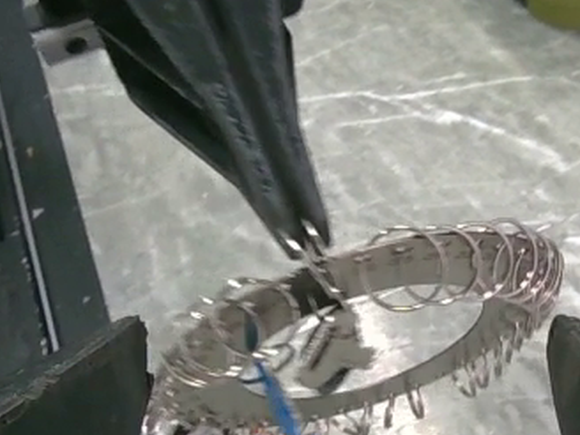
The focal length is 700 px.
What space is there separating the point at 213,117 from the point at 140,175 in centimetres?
35.1

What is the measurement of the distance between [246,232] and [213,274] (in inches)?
1.44

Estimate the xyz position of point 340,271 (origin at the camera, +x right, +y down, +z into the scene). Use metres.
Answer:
(0.013, 0.014, 0.175)

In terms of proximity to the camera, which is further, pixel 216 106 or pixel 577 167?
pixel 577 167

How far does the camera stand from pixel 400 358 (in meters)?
0.392

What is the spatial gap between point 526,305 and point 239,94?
0.110 metres

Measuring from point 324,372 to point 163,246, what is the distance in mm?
282

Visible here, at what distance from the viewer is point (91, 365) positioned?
0.403 ft

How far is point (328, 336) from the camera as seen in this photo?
188 millimetres

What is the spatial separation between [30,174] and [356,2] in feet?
0.950

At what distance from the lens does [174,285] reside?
44.6 cm

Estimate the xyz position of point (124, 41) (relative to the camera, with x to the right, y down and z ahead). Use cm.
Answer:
(-4.2, -4.5, 18.6)

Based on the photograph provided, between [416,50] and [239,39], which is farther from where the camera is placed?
[416,50]

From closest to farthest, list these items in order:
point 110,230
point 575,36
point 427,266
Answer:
point 427,266, point 110,230, point 575,36

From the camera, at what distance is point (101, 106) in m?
0.551

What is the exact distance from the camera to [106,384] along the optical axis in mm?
129

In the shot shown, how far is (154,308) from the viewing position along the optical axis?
438 millimetres

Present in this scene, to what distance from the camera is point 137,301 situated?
0.442 meters

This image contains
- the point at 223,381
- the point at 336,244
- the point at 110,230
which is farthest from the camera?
the point at 110,230

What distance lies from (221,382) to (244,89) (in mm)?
88

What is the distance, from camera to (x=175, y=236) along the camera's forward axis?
46.8 cm

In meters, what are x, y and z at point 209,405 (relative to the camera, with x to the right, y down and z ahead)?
(-0.025, 0.059, 0.218)

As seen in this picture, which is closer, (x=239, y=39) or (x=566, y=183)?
(x=239, y=39)
